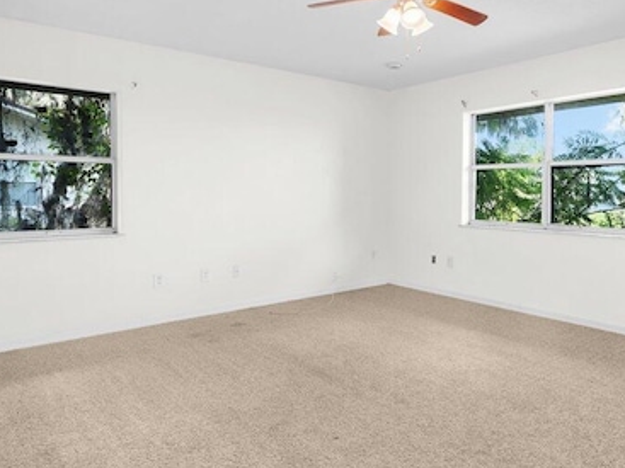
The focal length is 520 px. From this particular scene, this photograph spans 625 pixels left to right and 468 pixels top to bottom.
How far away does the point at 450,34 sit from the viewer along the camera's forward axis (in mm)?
4023

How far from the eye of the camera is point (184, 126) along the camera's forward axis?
493 cm

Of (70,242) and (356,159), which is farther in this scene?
(356,159)

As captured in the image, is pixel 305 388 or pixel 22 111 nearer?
pixel 305 388

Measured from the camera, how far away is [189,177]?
5.01m

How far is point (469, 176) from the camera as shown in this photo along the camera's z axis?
5.59 meters

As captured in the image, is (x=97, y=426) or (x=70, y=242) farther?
(x=70, y=242)

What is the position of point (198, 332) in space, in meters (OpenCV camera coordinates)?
(-0.91, 0.81, 4.56)

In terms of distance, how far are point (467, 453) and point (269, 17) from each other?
313 cm

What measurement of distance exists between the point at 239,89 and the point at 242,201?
1.11 metres

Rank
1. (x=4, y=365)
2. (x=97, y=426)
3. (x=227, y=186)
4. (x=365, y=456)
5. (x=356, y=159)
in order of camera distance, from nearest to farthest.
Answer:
(x=365, y=456) → (x=97, y=426) → (x=4, y=365) → (x=227, y=186) → (x=356, y=159)

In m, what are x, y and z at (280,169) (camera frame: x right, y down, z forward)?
(-0.32, -0.69, 5.55)

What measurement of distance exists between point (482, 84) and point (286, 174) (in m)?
2.29

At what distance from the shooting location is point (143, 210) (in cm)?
479

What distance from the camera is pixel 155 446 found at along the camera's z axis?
104 inches

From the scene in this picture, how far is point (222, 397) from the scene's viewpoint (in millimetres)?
3171

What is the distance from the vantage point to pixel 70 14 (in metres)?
3.94

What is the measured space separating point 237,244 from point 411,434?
3129 mm

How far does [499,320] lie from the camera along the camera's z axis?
15.2 ft

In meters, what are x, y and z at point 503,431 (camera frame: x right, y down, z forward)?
(0.96, 0.98, 2.55)

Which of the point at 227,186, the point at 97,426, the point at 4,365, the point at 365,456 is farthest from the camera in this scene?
the point at 227,186

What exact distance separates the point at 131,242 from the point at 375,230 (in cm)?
284

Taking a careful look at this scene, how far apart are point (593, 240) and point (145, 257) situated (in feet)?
12.9
